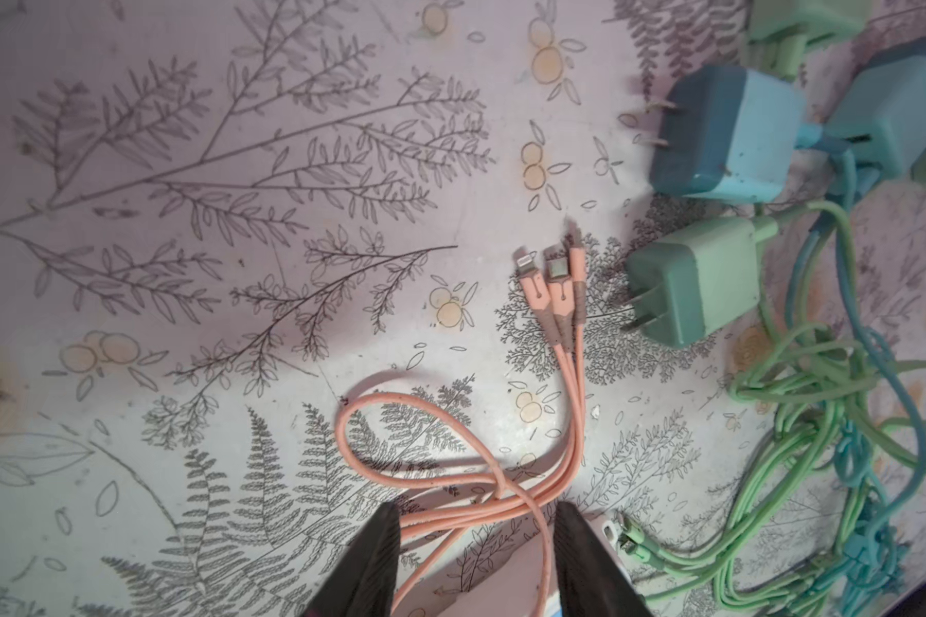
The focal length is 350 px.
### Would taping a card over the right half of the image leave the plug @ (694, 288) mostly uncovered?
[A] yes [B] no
B

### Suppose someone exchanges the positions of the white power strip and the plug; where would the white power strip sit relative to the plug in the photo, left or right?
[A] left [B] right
B

